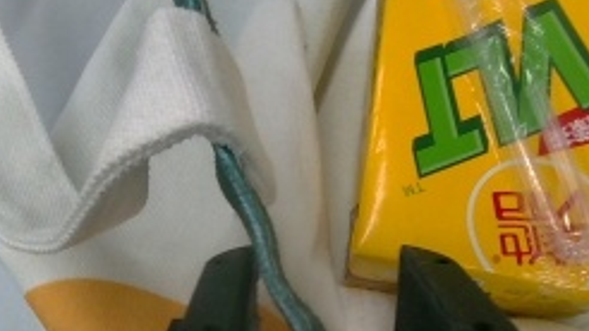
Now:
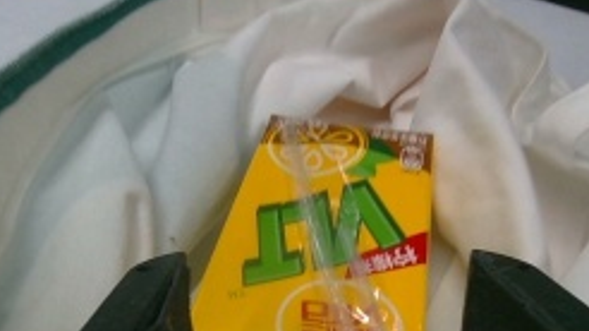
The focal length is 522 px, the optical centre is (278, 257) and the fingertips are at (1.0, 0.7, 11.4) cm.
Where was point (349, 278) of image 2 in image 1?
[544, 154]
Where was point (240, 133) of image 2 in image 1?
out of view
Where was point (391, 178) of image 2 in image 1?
out of view
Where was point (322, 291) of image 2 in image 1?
[513, 176]
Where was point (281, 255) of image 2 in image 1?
[455, 127]
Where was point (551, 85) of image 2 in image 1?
out of view
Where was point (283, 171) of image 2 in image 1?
out of view
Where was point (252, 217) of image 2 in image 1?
[410, 71]
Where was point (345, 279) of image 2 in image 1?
[540, 156]
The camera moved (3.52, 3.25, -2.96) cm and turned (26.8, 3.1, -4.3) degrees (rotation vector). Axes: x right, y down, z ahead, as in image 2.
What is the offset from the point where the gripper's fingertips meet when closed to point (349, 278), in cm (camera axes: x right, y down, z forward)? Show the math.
In image 1: (544, 154)
Lens distortion: small
Without the rotation = (544, 154) rotated by (-26.8, -3.1, 4.3) degrees = (513, 422)
Parallax in x = 513 - 349 = 164 px
Pixels from centre = 513 - 278 = 235 px
Depth = (focal length × move right - pixels from centre × move ahead) / parallax = (522 × 3.52 - 235 × (-2.96)) / 164 = (1837.44 - (-695.6)) / 164 = 2533.04 / 164 = 15.4 cm
Right of the camera = (x - centre x) × depth / focal length = (349 - 278) × 15.4 / 522 = 2.1 cm
Down from the camera = (y - centre y) × depth / focal length = (278 - 257) × 15.4 / 522 = 0.6 cm
From the fingertips = (right, down, depth) - fingertips = (2.1, 0.6, 15.4) - (1.0, 0.7, 11.4) = (1.1, -0.1, 4.0) cm
If I closed now, would that point be between the fingertips? no
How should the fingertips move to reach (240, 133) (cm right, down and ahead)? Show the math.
In image 1: out of view, so can't triangulate
Depth ≈ 20.8 cm
Right of the camera = (x - centre x) × depth / focal length = (240 - 278) × 20.8 / 522 = -1.5 cm
Down from the camera = (y - centre y) × depth / focal length = (133 - 257) × 20.8 / 522 = -4.9 cm
From the fingertips = (right, down, depth) - fingertips = (-1.5, -4.9, 20.8) - (1.0, 0.7, 11.4) = (-2.5, -5.6, 9.4) cm
If I closed now, would that point be between the fingertips? no
